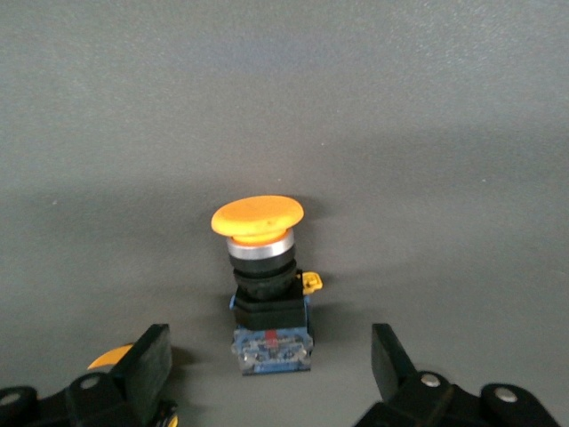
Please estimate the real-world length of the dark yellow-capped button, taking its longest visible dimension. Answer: ~38 millimetres
